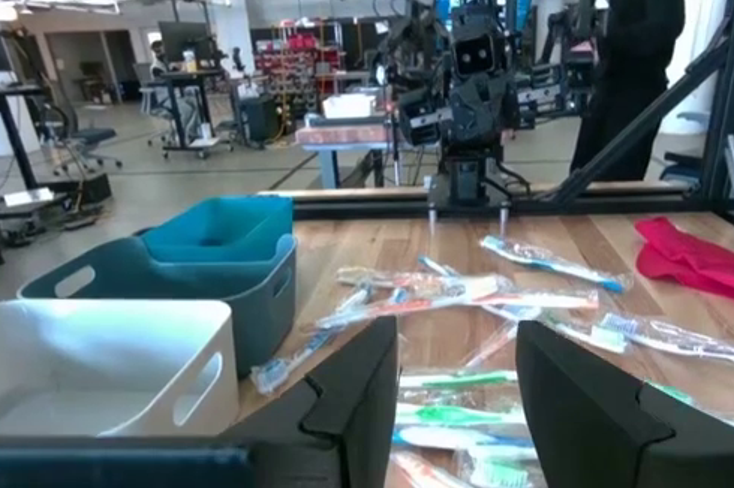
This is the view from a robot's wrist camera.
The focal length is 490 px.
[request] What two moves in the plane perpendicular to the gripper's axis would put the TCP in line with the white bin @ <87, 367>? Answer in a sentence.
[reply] You'd move 270 mm to the left and 151 mm down.
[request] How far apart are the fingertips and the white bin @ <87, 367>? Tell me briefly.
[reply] 387 mm away.
